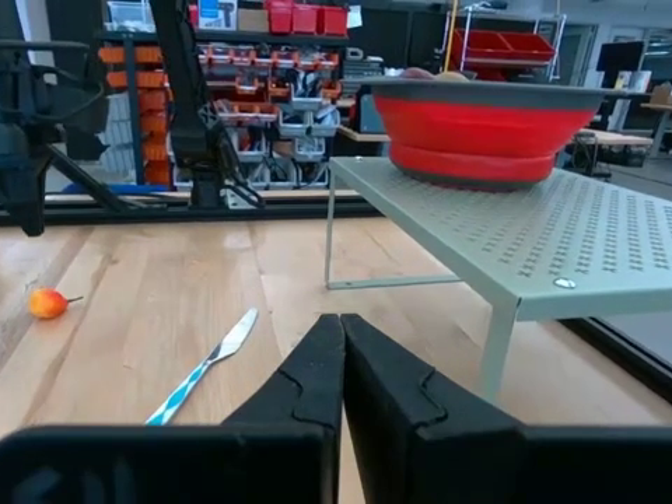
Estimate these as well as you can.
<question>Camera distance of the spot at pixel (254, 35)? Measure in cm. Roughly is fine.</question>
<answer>220</answer>
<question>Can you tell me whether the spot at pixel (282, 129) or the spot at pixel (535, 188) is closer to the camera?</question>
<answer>spot at pixel (535, 188)</answer>
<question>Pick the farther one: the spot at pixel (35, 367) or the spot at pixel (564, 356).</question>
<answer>spot at pixel (564, 356)</answer>
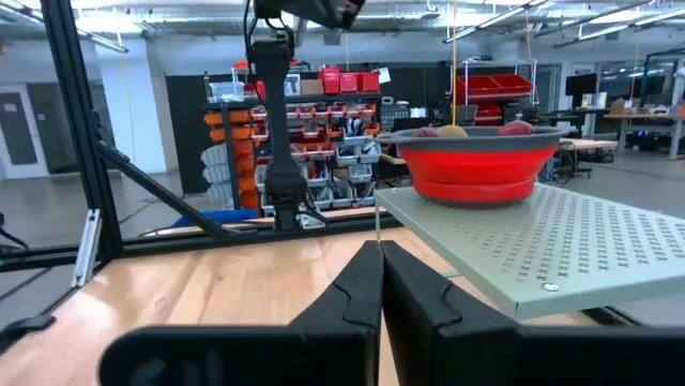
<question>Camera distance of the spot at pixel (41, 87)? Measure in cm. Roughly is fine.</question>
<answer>455</answer>
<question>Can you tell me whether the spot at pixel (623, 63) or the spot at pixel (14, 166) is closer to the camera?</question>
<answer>spot at pixel (14, 166)</answer>
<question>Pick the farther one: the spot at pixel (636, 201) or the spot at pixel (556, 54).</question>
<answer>spot at pixel (556, 54)</answer>
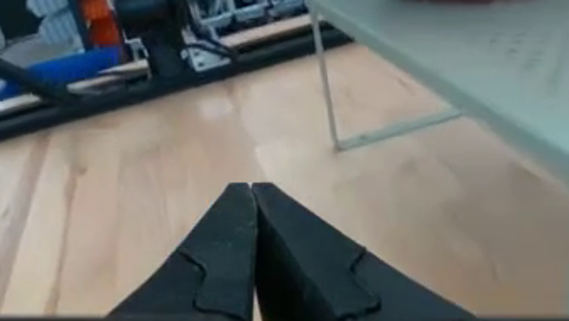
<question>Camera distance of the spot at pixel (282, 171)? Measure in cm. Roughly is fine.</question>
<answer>51</answer>
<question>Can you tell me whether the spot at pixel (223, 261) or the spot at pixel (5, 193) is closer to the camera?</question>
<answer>spot at pixel (223, 261)</answer>
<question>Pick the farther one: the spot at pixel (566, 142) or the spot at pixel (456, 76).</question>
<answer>spot at pixel (456, 76)</answer>
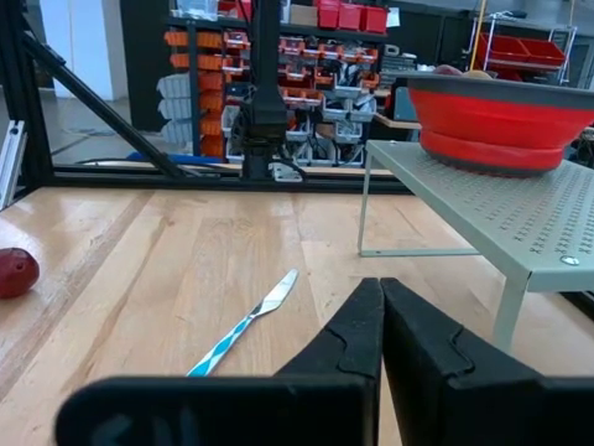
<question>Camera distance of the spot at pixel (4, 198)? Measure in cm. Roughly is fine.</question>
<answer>63</answer>
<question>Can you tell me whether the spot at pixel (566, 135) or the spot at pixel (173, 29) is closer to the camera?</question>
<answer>spot at pixel (566, 135)</answer>
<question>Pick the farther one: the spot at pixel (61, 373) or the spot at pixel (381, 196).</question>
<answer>spot at pixel (381, 196)</answer>
